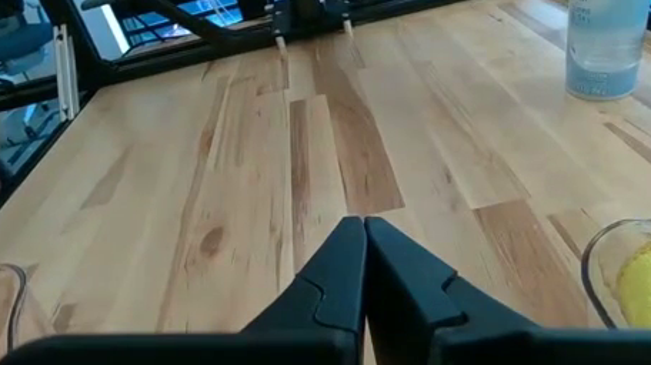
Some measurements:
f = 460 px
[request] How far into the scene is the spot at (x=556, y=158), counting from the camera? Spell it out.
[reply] thirty-six centimetres
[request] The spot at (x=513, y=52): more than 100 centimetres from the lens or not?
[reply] no
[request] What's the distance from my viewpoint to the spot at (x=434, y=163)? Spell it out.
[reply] thirty-nine centimetres
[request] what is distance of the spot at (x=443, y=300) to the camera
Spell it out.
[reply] seven centimetres
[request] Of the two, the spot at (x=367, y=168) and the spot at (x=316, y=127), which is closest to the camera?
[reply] the spot at (x=367, y=168)
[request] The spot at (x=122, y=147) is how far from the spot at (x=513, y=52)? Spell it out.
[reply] forty-seven centimetres
